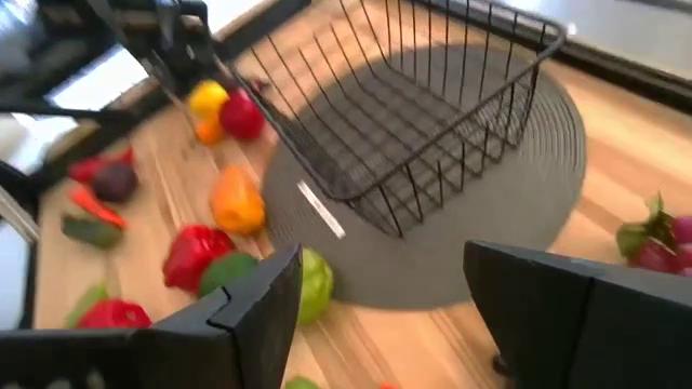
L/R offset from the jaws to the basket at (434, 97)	right 0.094 m
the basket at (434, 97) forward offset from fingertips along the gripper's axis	0.369 m
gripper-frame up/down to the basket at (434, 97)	up 0.015 m
